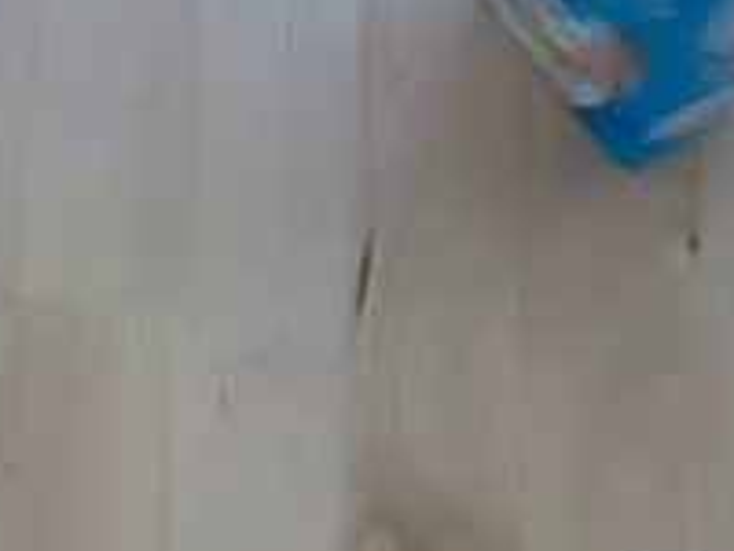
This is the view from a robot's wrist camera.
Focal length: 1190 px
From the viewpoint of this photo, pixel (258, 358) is 12.9 in away.
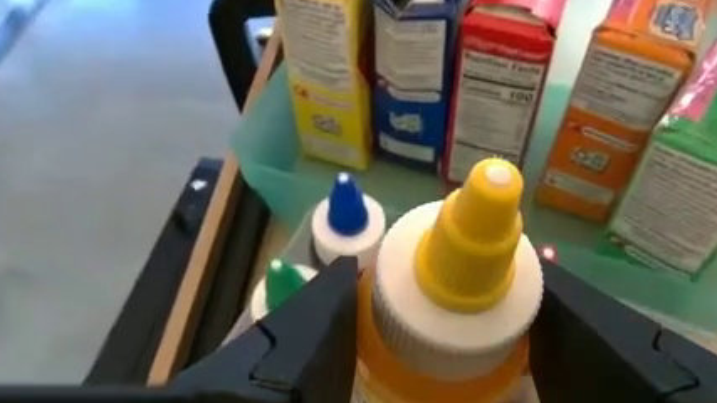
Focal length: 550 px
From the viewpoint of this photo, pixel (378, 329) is 3.6 in away.
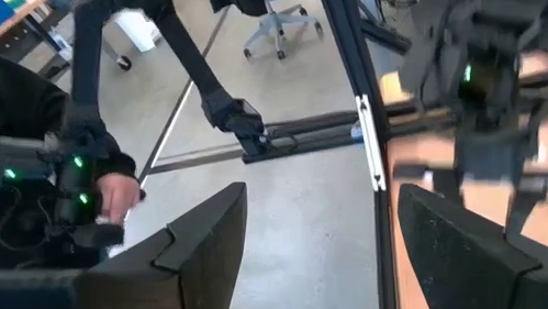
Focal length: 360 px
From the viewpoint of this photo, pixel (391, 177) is 22.8 in away.
